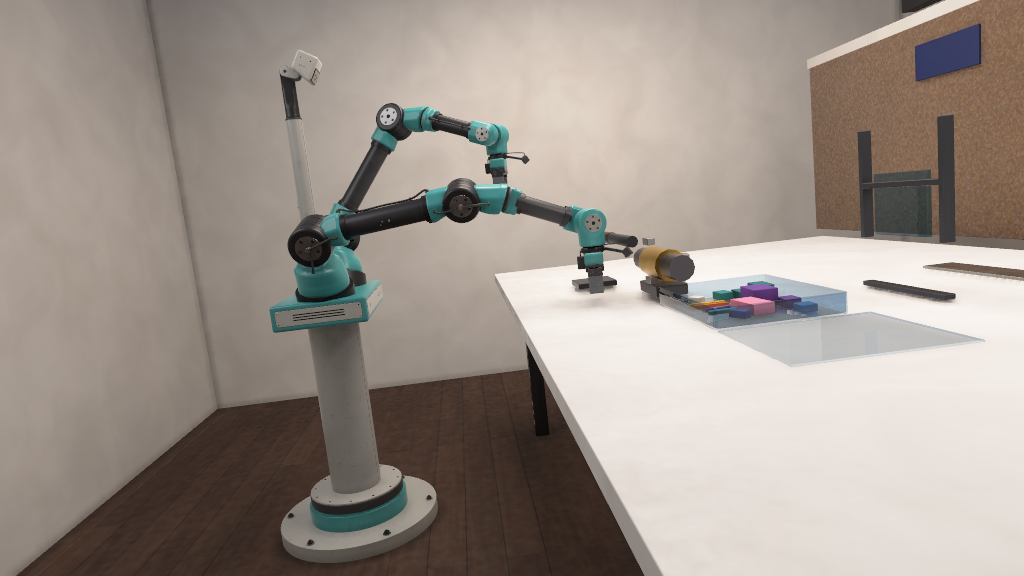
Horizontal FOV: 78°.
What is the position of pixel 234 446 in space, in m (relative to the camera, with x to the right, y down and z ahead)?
(-1.397, 0.798, 3.177)

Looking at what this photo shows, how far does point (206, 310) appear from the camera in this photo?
382.3 centimetres

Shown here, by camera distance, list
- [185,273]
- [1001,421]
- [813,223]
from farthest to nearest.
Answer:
[813,223] > [185,273] > [1001,421]

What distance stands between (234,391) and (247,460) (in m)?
1.062

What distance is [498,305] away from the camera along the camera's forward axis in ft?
13.025

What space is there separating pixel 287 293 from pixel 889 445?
11.876 ft

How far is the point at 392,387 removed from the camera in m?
3.954

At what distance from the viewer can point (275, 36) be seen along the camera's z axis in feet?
12.025

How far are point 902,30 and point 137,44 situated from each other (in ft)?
12.325

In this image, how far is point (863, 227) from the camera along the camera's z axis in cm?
162.4

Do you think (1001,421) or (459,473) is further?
(459,473)

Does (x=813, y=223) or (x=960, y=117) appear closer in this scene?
(x=960, y=117)

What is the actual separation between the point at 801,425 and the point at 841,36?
3.978 m

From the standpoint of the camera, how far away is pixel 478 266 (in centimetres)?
392.9

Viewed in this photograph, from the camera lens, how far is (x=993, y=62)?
2.227m

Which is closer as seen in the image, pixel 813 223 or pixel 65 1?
pixel 65 1

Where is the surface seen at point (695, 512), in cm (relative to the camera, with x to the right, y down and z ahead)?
(17.8, 21.8, 61.2)

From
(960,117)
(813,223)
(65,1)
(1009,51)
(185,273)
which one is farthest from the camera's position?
(813,223)

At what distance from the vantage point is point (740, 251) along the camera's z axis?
108.94 inches

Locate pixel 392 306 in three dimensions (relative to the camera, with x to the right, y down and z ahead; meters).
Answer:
(-0.741, 0.115, 3.915)

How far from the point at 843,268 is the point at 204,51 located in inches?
138.53

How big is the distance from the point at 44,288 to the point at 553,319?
2064mm

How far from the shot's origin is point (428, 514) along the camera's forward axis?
215.3 centimetres
